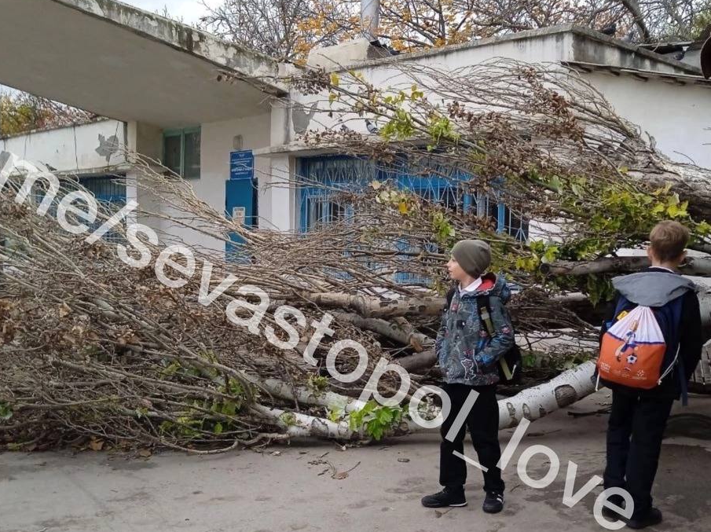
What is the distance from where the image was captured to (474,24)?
18324mm

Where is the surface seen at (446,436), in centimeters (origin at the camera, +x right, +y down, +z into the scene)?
(52, 97, 437)

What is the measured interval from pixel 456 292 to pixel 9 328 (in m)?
2.89

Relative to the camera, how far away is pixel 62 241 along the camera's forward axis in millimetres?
5687

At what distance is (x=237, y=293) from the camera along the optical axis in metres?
5.95

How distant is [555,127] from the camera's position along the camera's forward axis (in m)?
5.64

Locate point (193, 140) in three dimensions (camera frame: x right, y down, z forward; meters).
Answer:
(-2.94, -2.29, 14.65)

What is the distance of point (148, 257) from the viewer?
5671 millimetres

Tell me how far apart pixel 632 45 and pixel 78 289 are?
6.57m

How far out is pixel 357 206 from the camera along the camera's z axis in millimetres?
6381

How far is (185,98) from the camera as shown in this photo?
12868 mm

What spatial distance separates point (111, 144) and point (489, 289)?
41.0 ft

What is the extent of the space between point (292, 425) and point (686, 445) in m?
2.84

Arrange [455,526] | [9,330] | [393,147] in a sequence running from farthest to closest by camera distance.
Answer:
[393,147]
[9,330]
[455,526]

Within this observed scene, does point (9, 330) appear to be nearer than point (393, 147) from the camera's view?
Yes

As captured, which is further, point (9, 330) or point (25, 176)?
point (25, 176)

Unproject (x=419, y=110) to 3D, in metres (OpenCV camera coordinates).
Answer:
(0.51, -1.22, 6.18)

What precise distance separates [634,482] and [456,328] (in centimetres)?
126

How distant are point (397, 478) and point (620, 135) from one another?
3.20 metres

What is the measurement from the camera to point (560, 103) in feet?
18.5

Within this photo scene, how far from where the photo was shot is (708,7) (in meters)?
15.7

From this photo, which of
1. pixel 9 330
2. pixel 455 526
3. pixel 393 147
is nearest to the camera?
pixel 455 526

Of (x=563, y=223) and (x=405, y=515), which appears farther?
(x=563, y=223)
